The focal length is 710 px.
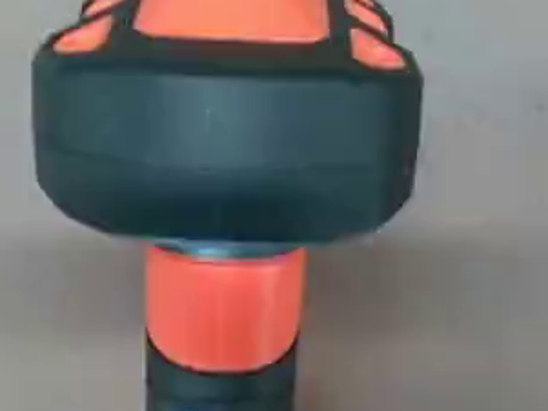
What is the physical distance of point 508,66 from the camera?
7.91 inches

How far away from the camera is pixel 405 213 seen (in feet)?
0.663

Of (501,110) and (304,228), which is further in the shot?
(501,110)

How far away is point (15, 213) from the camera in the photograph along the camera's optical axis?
202 millimetres

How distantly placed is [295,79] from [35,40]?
0.124 metres

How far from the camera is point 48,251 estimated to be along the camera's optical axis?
0.202 metres

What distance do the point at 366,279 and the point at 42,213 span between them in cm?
9.5

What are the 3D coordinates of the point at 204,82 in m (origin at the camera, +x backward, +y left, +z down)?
(-0.100, 0.010, -0.017)

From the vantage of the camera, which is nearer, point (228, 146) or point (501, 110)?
point (228, 146)

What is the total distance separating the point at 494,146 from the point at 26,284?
5.49 inches

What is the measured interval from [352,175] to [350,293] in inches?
4.12

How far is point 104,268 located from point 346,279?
7.0 cm

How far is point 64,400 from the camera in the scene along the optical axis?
0.670ft

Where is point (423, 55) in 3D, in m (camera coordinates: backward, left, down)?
(-0.201, -0.041, -0.041)

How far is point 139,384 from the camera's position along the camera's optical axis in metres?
0.204

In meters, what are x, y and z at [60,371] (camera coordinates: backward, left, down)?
(-0.204, 0.063, 0.049)

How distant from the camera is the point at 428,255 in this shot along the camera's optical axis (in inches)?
7.98

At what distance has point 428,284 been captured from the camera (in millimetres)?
203

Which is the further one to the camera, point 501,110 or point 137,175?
point 501,110

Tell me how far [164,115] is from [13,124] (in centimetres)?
11.6

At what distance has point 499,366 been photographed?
0.204 meters
